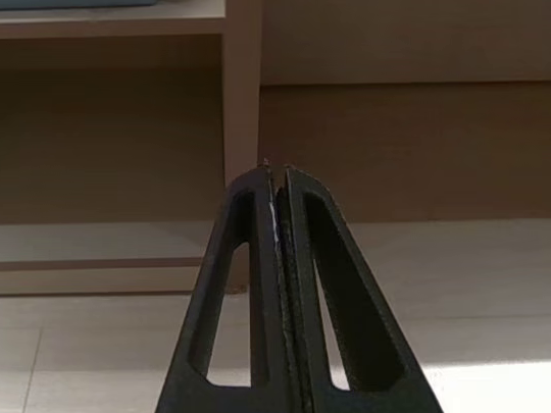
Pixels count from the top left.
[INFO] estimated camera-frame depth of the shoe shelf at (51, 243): 92 cm
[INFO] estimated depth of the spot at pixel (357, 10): 126 cm
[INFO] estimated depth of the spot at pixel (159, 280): 93 cm
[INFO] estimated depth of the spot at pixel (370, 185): 115 cm
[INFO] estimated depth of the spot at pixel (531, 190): 116 cm
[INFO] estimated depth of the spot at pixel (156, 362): 87 cm
